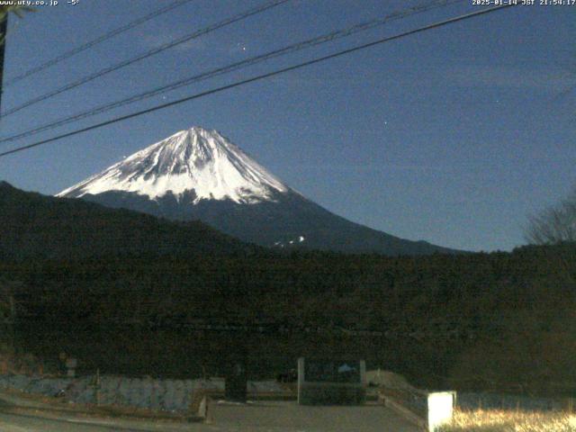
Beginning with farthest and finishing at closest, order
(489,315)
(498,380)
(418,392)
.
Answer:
(489,315) > (498,380) > (418,392)

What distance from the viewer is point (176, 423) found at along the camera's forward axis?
1264 centimetres

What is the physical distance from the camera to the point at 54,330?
4338 cm

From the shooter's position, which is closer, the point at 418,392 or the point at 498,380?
the point at 418,392

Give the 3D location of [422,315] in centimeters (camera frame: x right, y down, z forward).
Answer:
(873, 645, 4925)

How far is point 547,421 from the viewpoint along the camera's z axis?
8.16m

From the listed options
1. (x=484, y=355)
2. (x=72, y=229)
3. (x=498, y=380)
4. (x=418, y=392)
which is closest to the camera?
(x=418, y=392)

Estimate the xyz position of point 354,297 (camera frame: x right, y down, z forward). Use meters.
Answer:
(4.56, 5.61, 52.31)

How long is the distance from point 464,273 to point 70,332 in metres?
26.9

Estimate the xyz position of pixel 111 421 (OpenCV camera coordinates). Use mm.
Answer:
(-2845, 3308, 12211)

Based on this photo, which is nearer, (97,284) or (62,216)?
(97,284)

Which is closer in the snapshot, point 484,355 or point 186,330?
point 484,355

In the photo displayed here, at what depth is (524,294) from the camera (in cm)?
4484

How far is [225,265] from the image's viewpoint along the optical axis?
57.2m

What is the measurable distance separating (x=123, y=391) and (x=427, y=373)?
15.6m

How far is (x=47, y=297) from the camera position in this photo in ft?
166

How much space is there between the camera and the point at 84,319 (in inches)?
1939

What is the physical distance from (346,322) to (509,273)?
36.8 ft

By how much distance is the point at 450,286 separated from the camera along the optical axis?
5219 centimetres

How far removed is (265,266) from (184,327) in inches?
405

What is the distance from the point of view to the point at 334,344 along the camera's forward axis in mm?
43438

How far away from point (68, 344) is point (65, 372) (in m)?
10.5

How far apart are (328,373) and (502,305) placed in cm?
3224
